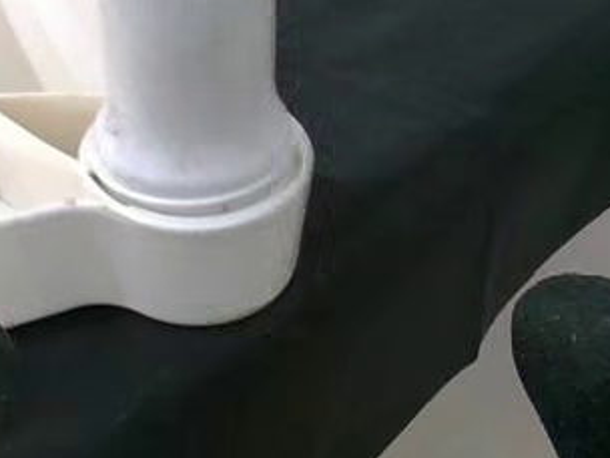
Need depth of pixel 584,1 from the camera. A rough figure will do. around 38 centimetres
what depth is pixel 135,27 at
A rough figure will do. around 18 centimetres
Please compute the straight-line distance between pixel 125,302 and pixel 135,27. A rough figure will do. around 8 centimetres
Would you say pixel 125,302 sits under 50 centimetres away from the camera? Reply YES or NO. YES
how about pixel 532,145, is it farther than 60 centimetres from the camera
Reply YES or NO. NO
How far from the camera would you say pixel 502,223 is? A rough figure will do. around 33 centimetres
